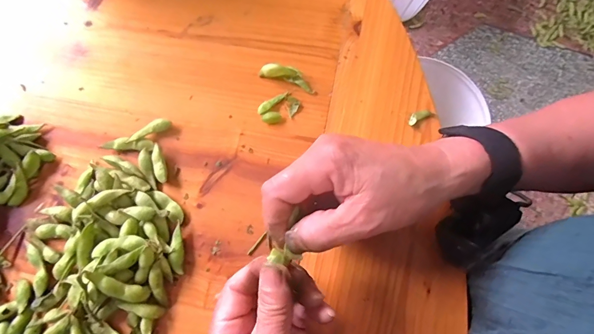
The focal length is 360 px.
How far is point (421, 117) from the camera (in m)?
0.32
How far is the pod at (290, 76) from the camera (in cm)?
32.8
